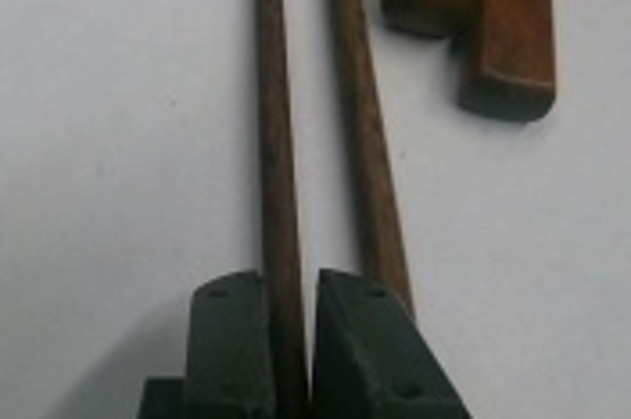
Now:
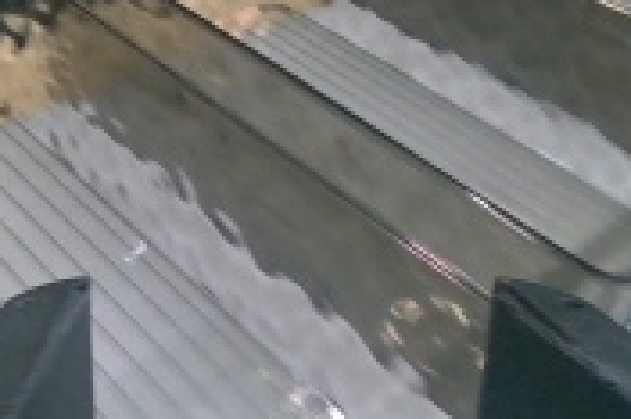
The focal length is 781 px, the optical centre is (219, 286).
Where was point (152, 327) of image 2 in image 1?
out of view
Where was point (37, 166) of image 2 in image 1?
out of view
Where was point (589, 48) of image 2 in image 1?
out of view
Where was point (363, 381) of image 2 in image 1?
out of view
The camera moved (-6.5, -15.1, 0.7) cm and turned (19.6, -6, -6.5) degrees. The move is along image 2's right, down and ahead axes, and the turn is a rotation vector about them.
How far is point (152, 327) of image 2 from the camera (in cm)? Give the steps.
In image 1: out of view, so can't triangulate
Depth ≈ 26.3 cm
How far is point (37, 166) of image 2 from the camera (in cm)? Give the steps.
In image 1: out of view, so can't triangulate
Depth ≈ 31.5 cm
